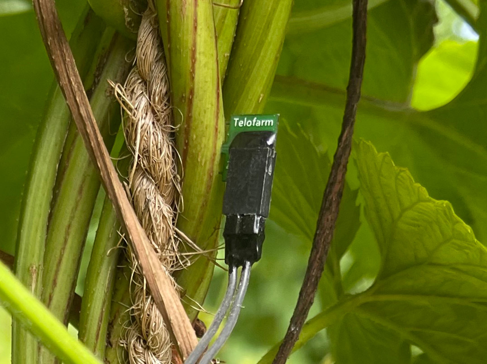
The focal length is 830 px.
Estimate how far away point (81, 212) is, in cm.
14.3
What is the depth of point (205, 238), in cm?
14.4
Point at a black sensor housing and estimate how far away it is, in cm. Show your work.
Position in the image: (248, 195)
Edge pixels: (239, 265), (255, 131)
Apparent span = sqrt((255 - 239)^2 + (265 - 131)^2) = 135 px
Real span ≈ 2.2 cm
Distance = focal length * real span / apparent span = 830 * 2.2 / 135 = 13.5 cm
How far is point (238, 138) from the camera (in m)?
0.137
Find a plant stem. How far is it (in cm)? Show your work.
Position in the image: (101, 275)
Edge pixels: (91, 350), (123, 145)
Apparent span = sqrt((123 - 91)^2 + (350 - 145)^2) = 207 px
Real span ≈ 3.5 cm
Distance = focal length * real span / apparent span = 830 * 3.5 / 207 = 14.0 cm
